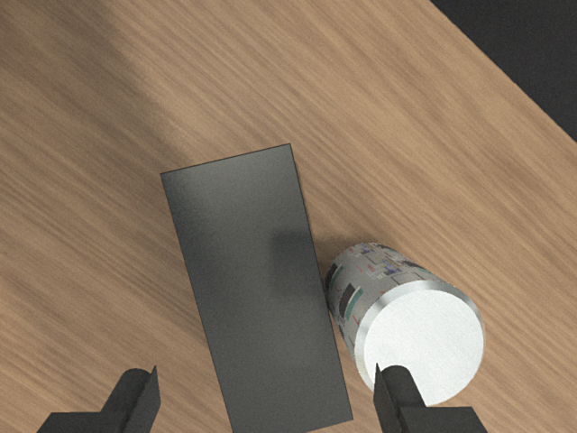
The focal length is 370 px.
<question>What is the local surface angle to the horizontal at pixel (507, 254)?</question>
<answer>about 0 deg</answer>
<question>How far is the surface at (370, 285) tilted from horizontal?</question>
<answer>about 90 deg</answer>
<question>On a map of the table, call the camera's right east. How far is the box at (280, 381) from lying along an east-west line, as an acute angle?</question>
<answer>about 77 deg</answer>
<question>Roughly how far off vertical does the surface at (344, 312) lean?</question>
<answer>about 0 deg</answer>
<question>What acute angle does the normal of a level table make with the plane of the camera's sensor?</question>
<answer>about 82 deg</answer>
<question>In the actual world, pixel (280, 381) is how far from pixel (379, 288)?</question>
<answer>about 9 cm</answer>
